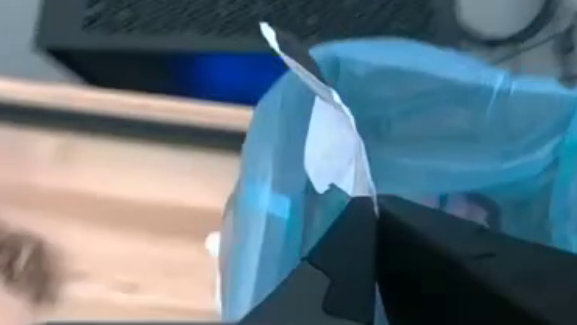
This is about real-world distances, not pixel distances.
distance from the spot at (67, 19) to the spot at (3, 177) is roughly 327 millimeters
The 3D distance between the spot at (175, 41) and the spot at (456, 38) comes to 393 millimeters.
Measured from the camera, the farther of the spot at (178, 258) and the spot at (175, 41) is the spot at (175, 41).
Along the camera's viewing axis, the spot at (169, 55) is 711 millimeters out.
The distance from the camera to the spot at (67, 19) is 719 millimeters.
The spot at (3, 177) lies at roughly 477 millimeters from the camera.
The range from the camera to the spot at (456, 38) is 681 millimeters.
